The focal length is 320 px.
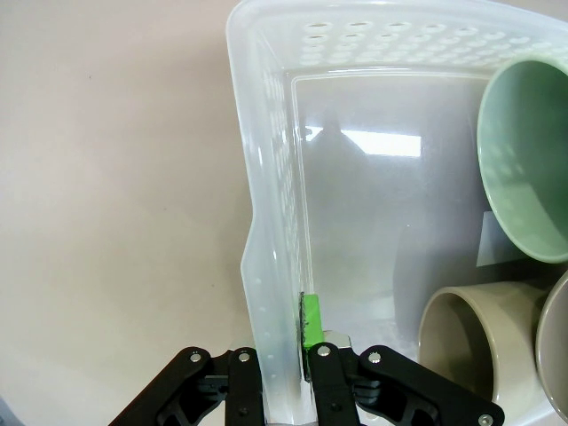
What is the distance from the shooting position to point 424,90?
0.144 meters

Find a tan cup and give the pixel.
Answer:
(476, 337)

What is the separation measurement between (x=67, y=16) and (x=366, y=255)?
23.2 cm

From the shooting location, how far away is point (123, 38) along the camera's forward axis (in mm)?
142

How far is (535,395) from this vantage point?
10.0cm

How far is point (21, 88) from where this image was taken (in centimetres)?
15.1

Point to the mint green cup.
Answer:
[525, 161]

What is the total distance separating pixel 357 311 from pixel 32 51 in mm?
271

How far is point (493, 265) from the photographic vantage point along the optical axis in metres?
0.174

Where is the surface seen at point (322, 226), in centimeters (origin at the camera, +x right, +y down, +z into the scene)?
(2.1, 0.5, 17.2)

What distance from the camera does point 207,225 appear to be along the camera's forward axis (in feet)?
0.571

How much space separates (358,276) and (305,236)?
4.0 centimetres

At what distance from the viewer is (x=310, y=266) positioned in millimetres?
179

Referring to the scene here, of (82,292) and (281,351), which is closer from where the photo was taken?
(281,351)

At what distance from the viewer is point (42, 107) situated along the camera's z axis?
0.510ft

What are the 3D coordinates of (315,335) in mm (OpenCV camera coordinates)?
(12, 43, 111)

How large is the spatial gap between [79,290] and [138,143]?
122mm

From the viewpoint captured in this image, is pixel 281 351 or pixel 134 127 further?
pixel 134 127

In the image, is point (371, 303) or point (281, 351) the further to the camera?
point (371, 303)
